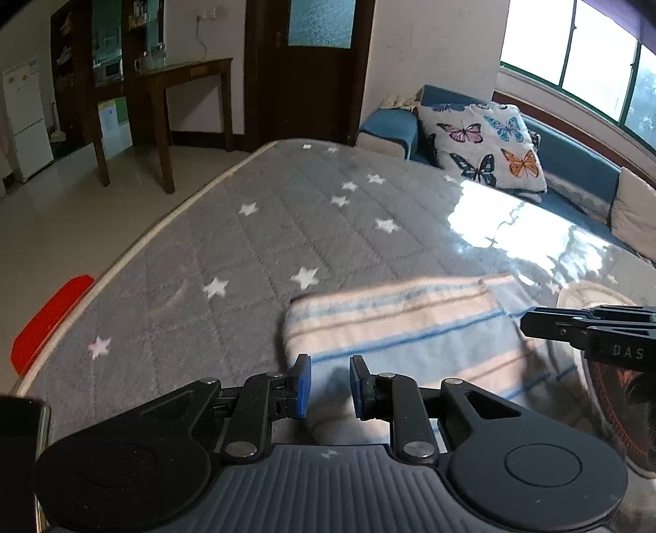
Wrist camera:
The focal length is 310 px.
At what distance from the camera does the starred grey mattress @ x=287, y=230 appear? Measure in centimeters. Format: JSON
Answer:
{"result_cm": 31.4}
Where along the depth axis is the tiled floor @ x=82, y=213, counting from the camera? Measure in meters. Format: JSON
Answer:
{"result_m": 1.513}
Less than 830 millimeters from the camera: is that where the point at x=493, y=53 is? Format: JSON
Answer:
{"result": false}
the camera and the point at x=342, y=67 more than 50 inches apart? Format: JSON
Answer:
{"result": true}
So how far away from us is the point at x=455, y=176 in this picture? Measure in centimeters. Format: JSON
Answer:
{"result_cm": 47.4}
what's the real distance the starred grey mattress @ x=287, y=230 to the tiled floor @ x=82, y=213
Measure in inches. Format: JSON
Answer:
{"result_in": 82.0}
